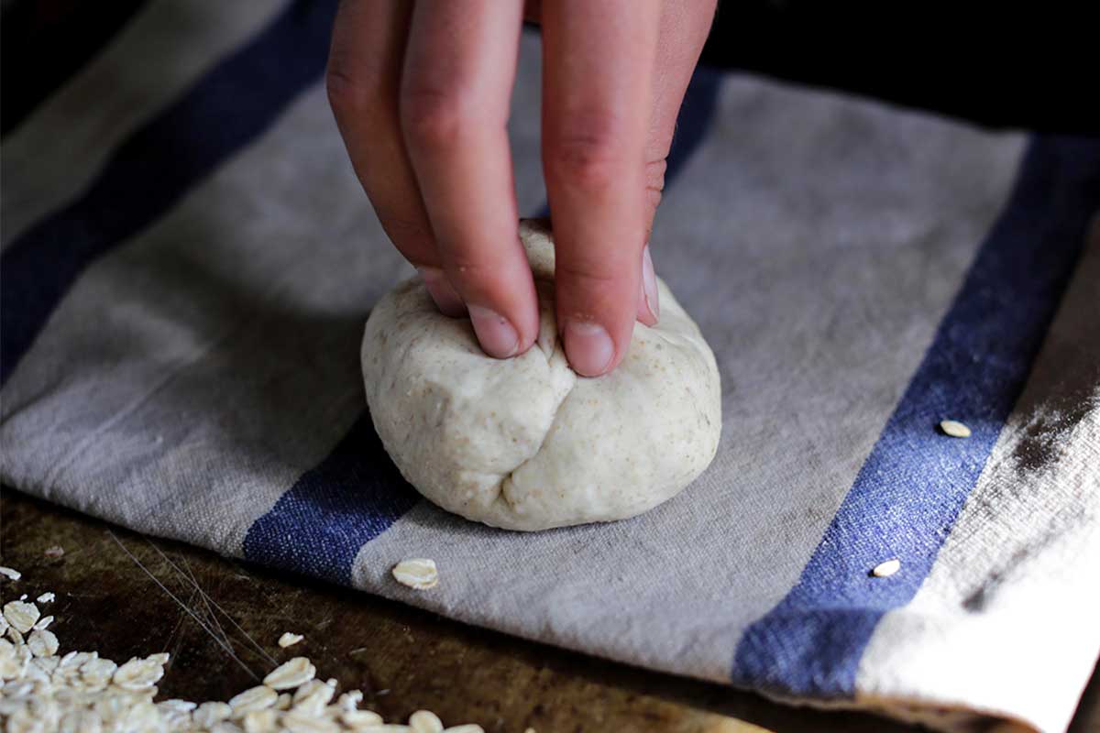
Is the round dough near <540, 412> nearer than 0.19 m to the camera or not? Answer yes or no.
no

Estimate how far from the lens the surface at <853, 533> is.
0.324 m

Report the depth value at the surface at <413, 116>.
0.290 m

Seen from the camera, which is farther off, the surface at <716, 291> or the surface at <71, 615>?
the surface at <716, 291>

